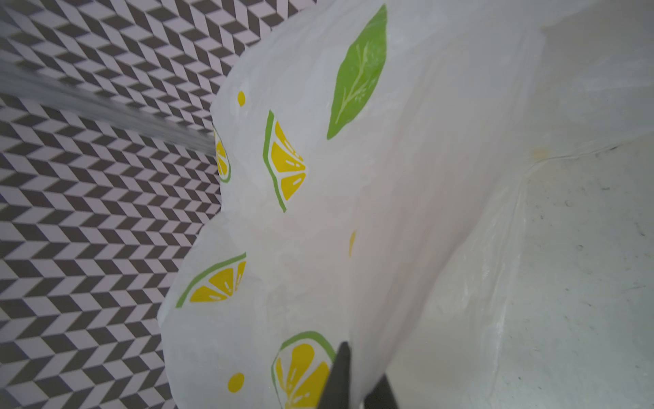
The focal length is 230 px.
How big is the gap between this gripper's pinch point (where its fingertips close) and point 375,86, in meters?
0.125

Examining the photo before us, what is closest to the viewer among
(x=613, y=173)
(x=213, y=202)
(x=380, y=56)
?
(x=380, y=56)

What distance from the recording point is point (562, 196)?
0.172m

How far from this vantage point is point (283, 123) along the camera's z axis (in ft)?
0.515

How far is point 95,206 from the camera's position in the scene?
0.415 meters

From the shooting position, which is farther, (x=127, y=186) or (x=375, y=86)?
(x=127, y=186)

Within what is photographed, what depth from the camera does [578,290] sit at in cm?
16.0

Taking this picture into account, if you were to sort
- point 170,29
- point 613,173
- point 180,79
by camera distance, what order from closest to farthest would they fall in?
point 613,173
point 170,29
point 180,79

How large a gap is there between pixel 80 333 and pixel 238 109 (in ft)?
1.559

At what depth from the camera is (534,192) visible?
18.3 cm

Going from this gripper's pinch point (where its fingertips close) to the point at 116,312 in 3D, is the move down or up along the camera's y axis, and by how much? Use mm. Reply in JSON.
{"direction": "down", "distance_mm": 108}

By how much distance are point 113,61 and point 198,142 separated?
0.181m

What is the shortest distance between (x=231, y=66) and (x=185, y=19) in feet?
0.268

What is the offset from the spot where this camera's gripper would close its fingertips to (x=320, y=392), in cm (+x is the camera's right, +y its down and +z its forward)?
(-1.3, 3.9, 3.2)

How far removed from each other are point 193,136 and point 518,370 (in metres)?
0.678

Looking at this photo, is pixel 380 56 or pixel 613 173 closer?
pixel 380 56

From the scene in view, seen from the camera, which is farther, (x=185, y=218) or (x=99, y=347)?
(x=185, y=218)

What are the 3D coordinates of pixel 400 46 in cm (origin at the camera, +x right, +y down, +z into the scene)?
(2.9, -8.3, 11.9)

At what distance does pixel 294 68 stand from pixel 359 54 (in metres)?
0.047

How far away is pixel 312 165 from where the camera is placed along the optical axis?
158 millimetres

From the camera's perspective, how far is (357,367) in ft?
0.254

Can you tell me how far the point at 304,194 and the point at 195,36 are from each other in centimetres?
38.5

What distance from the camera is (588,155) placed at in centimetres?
16.5

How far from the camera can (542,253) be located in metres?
0.176

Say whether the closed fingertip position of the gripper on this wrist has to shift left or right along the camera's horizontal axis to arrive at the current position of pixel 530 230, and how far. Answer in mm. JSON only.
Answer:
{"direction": "right", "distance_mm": 148}

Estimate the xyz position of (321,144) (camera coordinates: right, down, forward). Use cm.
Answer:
(-1.5, -4.5, 15.0)

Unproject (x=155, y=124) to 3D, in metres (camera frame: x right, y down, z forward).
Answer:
(-0.404, -0.186, 0.488)
